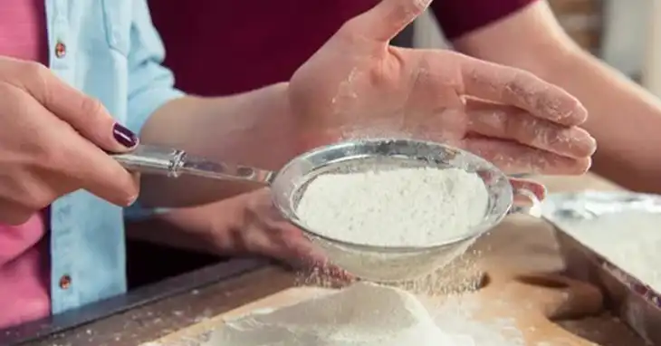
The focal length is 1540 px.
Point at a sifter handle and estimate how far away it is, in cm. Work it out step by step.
Pixel: (186, 166)
Endpoints: (110, 155), (273, 177)
Apparent size = sqrt((273 - 110)^2 + (177 - 155)^2) = 164 px
True size ≈ 9.4 cm
Distance = focal length * true size / apparent size = 1540 * 9.4 / 164 = 88.3 cm
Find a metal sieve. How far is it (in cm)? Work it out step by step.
Pixel: (342, 164)
Endpoints: (114, 157), (534, 211)
Apparent size = sqrt((534 - 114)^2 + (211 - 157)^2) = 423 px
True size ≈ 25.1 cm
Distance = focal length * true size / apparent size = 1540 * 25.1 / 423 = 91.4 cm
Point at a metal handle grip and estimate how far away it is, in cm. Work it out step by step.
Pixel: (153, 160)
Endpoints: (110, 155), (184, 161)
Apparent size = sqrt((184 - 110)^2 + (161 - 155)^2) = 74 px
True size ≈ 4.2 cm
Distance = focal length * true size / apparent size = 1540 * 4.2 / 74 = 87.4 cm
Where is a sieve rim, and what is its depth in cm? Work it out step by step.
Pixel: (378, 248)
Endpoints: (272, 185), (512, 201)
Apparent size = sqrt((512 - 272)^2 + (201 - 185)^2) = 241 px
True size ≈ 14.0 cm
Distance = focal length * true size / apparent size = 1540 * 14.0 / 241 = 89.5 cm
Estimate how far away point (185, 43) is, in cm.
121.9
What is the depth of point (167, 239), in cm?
111.7
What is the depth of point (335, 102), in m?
0.985
